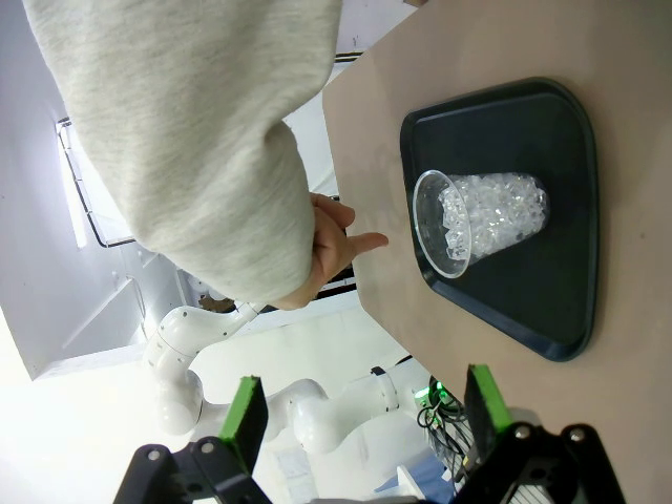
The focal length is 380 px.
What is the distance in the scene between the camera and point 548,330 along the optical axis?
0.341 m

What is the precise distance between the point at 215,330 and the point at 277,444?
1.516 metres

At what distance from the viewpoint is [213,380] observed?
178.2 cm

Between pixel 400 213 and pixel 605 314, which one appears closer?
pixel 605 314

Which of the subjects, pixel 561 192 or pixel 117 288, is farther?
pixel 117 288

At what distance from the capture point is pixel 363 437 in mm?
2114

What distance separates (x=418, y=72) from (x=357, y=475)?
92.51 inches

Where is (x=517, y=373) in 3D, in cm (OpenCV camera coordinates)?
(22.2, 13.5, 41.2)

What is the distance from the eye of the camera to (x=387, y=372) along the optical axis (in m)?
0.898

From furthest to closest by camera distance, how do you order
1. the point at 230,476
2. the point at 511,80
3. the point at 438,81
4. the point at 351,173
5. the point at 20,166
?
1. the point at 20,166
2. the point at 351,173
3. the point at 438,81
4. the point at 511,80
5. the point at 230,476

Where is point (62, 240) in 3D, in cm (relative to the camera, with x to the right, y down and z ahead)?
(-211.6, -17.1, 236.3)

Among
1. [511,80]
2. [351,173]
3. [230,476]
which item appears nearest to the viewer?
[230,476]

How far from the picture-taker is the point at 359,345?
6.361ft

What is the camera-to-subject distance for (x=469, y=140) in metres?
0.395

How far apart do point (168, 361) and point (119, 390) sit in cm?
136.8

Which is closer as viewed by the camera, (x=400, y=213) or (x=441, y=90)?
(x=441, y=90)

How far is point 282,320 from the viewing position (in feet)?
6.138

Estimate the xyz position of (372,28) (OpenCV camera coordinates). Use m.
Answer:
(0.259, -1.694, 2.348)

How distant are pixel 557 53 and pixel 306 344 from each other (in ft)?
5.767

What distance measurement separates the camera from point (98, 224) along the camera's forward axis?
7.434ft

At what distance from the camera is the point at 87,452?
1.697 metres

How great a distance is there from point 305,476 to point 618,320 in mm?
2243

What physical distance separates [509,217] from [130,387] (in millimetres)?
2015
